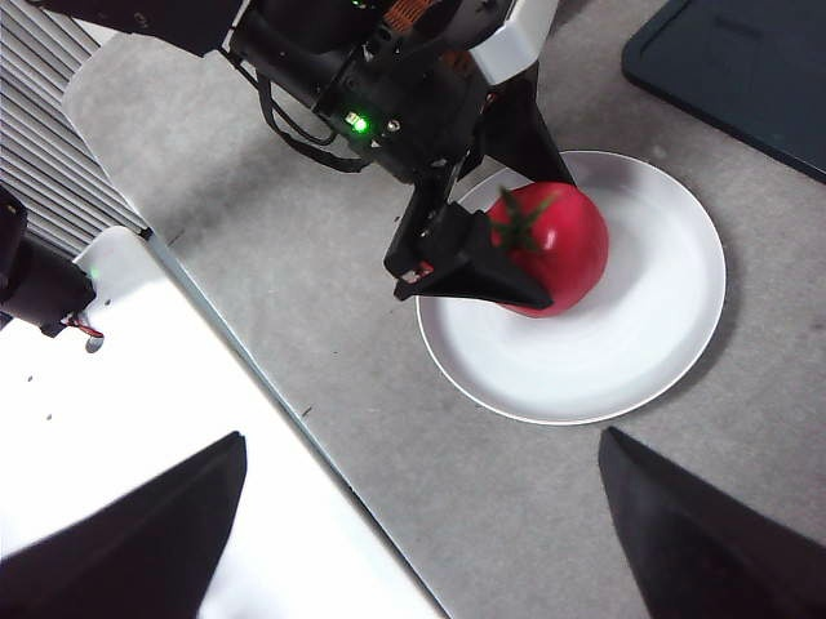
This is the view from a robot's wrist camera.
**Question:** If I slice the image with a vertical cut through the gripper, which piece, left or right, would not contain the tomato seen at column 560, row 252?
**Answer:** left

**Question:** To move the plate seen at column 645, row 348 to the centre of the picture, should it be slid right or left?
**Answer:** left

